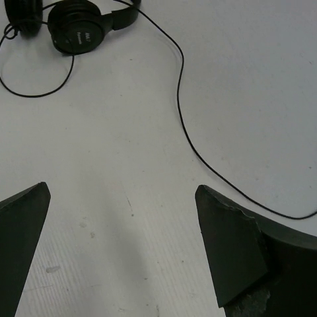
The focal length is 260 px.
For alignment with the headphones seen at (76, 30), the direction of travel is left.
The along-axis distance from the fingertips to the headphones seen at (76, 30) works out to 235mm.
